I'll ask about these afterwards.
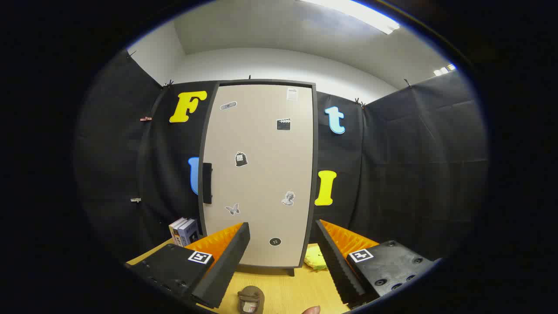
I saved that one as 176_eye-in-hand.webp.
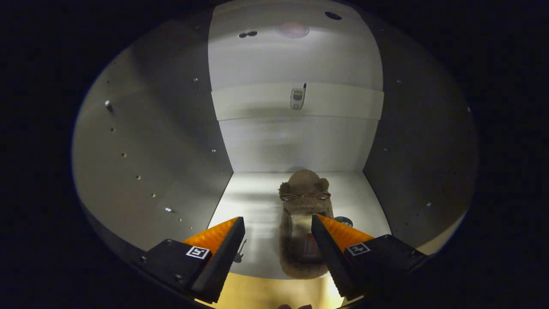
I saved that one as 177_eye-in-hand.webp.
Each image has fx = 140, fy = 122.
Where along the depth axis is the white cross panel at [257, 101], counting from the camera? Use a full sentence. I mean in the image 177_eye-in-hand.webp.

The distance from the camera to the white cross panel at [257, 101] is 231 mm.

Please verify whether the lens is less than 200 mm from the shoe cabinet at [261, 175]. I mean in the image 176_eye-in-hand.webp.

No

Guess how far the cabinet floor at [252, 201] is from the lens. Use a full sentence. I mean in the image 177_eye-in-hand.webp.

Relative to the camera, the cabinet floor at [252, 201] sits at a depth of 263 mm.

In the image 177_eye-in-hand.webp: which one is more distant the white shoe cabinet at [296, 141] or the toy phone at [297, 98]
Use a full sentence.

Comparing how far the white shoe cabinet at [296, 141] and the toy phone at [297, 98] are from the camera, the farther is the white shoe cabinet.

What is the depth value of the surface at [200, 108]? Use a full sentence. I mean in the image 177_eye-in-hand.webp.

The surface at [200, 108] is at a depth of 202 mm.

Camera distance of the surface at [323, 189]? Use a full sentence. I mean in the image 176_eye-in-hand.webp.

The estimated depth of the surface at [323, 189] from the camera is 1091 mm.

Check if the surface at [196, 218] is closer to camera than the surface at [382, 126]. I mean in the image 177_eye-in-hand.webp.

Yes

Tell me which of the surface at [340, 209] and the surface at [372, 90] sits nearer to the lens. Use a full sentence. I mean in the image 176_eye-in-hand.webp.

Checking the surface at [340, 209] against the surface at [372, 90], the one with less depth is the surface at [340, 209].

